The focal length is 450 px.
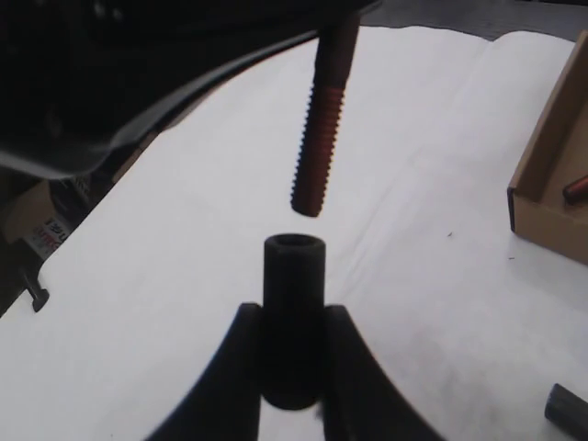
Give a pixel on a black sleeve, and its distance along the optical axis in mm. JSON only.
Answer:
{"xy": [294, 304], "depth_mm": 113}

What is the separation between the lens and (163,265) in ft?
1.502

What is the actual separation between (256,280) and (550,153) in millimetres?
246

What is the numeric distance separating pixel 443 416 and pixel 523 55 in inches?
13.19

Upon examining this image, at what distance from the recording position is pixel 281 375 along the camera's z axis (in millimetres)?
111

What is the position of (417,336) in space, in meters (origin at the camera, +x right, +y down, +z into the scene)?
(0.082, 0.091, 0.313)

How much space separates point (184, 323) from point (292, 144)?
0.213 meters

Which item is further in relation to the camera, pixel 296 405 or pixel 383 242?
pixel 383 242

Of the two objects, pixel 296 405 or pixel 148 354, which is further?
pixel 148 354

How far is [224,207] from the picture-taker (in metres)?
0.477

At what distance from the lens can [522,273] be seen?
31.1cm

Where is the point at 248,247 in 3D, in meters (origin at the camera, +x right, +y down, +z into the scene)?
(-0.043, 0.042, 0.427)

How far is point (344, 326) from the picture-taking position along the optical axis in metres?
0.109

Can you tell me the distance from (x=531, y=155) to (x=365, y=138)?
0.602 feet

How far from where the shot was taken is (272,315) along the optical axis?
0.112m

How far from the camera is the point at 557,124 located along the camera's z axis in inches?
12.86

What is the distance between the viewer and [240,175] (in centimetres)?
49.8

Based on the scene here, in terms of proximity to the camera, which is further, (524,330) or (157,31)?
(524,330)
